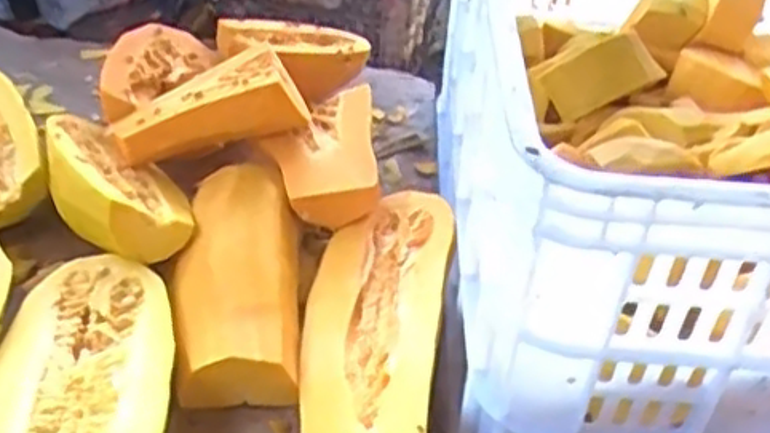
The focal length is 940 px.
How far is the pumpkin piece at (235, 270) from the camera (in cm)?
70.3
